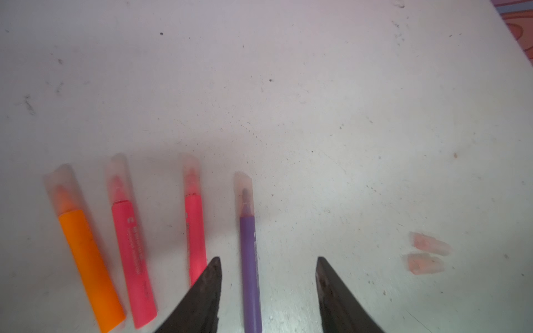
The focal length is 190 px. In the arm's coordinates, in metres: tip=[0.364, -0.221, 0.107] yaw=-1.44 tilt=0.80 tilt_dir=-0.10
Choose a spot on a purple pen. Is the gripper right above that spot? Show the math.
Purple pen: at (250, 268)
Spot straight below the gripper: (246, 249)
Gap right in the image: about 0.004 m
Gap up in the image: about -0.015 m
Image right, in the arm's axes = (cos(yaw), sin(yaw)) = (cos(-1.44), sin(-1.44)) = (0.130, -0.991)
Image up, in the arm's axes = (-sin(yaw), cos(yaw)) = (0.991, 0.130)
Move = gap right * image right + gap up * image up = 0.004 * (0.130, -0.991) + (-0.015) * (0.991, 0.130) = (-0.014, -0.006) m
Goal = tip + move = (0.364, -0.221) + (-0.014, -0.006) = (0.350, -0.227) m
Distance to move = sqrt((-0.014)^2 + (-0.006)^2) = 0.015 m
Lined up (within 0.02 m)? 0.015 < 0.02, so yes
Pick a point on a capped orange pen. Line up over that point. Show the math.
Capped orange pen: at (86, 259)
Spot straight below the gripper: (246, 249)
Gap right in the image: about -0.127 m
Gap up in the image: about -0.004 m
Image right, in the arm's axes = (cos(yaw), sin(yaw)) = (cos(-1.44), sin(-1.44)) = (0.130, -0.991)
Image up, in the arm's axes = (-sin(yaw), cos(yaw)) = (0.991, 0.130)
Move = gap right * image right + gap up * image up = -0.127 * (0.130, -0.991) + (-0.004) * (0.991, 0.130) = (-0.020, 0.125) m
Goal = tip + move = (0.364, -0.221) + (-0.020, 0.125) = (0.344, -0.096) m
Distance to move = sqrt((-0.020)^2 + 0.125^2) = 0.127 m
Lined up already (within 0.02 m)? 0.127 >= 0.02, so no
